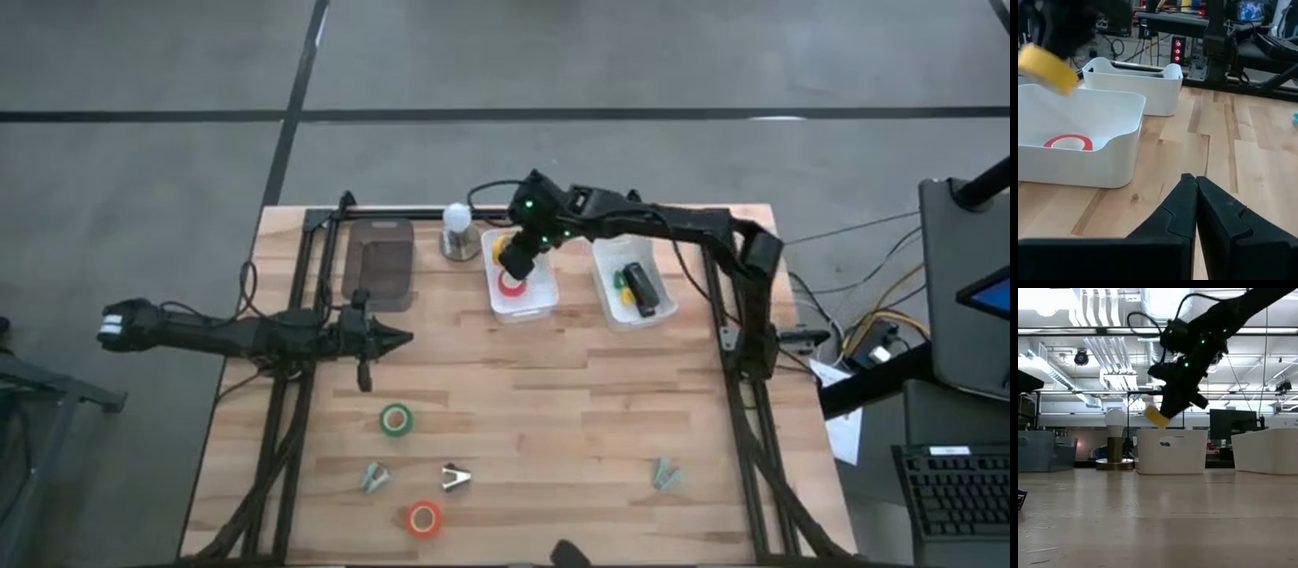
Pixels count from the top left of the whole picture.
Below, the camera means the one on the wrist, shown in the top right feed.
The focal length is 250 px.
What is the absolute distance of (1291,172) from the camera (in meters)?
0.369

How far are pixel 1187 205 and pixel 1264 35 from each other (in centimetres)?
111.1

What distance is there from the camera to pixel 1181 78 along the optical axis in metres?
0.487

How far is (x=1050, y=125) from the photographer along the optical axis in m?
0.401

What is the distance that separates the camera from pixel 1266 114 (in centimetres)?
56.4

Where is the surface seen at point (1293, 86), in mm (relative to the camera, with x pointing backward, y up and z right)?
(-708, 155, 392)

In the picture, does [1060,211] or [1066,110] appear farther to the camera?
[1066,110]

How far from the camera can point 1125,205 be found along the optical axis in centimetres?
29.0

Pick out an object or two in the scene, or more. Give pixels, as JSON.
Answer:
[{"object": "red tape roll", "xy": [1068, 143]}]

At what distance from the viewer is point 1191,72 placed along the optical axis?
71.1 cm

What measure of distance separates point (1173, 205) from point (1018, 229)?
9.37 inches

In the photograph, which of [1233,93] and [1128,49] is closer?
[1233,93]

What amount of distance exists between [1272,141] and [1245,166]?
0.114 metres

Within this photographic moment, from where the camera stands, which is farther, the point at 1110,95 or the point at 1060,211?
the point at 1110,95

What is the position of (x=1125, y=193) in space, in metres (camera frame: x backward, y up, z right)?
(-0.309, -0.065, -0.040)

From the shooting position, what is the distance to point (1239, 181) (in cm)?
34.2

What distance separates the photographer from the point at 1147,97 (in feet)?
1.630

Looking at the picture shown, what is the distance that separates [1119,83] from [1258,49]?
0.691 m
